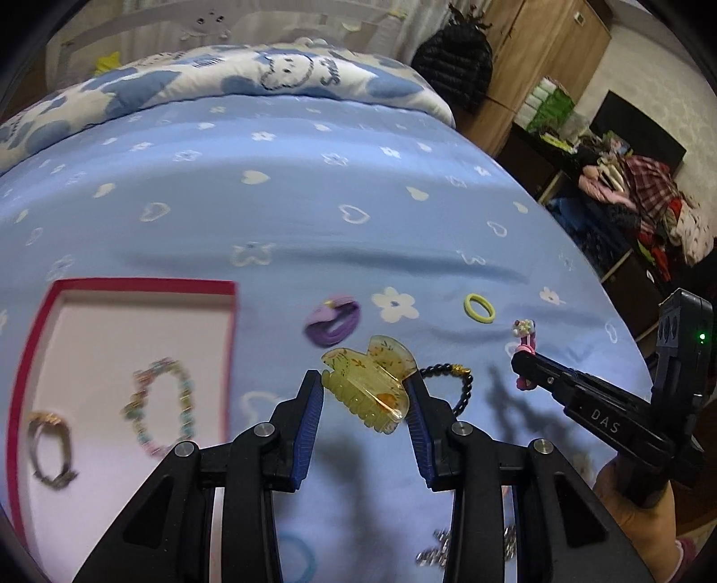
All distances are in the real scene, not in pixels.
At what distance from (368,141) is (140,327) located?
521mm

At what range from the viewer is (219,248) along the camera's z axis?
236mm

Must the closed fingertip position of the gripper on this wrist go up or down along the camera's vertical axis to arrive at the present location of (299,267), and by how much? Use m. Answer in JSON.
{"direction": "up", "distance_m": 0.071}

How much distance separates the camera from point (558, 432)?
0.200m

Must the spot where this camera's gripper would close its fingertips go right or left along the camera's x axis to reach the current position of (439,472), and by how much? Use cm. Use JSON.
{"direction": "right", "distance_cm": 2.2}

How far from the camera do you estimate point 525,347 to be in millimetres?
197

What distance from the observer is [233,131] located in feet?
1.309

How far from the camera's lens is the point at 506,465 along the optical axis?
63mm

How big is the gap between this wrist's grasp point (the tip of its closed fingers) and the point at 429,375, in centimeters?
10.6

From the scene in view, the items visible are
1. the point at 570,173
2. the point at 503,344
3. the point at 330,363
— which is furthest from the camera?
the point at 570,173

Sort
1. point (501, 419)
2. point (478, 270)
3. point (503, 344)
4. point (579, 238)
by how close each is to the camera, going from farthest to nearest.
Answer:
point (579, 238)
point (478, 270)
point (503, 344)
point (501, 419)

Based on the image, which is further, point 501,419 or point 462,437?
point 501,419

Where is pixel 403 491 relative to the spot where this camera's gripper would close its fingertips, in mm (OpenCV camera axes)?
(28, 89, 24)

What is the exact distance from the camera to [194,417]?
148 millimetres

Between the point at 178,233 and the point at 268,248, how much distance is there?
104 millimetres

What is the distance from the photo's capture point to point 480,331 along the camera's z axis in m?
0.261

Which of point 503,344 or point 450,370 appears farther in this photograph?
point 503,344

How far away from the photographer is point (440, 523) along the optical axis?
0.141 metres

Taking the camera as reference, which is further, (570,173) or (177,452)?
(570,173)

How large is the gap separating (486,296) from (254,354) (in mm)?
249

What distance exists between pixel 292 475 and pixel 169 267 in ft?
0.760

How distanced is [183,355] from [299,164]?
0.319 metres

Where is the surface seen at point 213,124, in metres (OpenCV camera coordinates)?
(-0.307, -0.374, 0.411)

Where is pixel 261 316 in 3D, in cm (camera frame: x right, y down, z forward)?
(-8.1, 0.7, 21.1)

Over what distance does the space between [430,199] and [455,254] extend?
13.3 centimetres

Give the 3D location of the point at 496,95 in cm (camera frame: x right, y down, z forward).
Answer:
(94.2, -149.7, 134.7)

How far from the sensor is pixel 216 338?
0.187 m
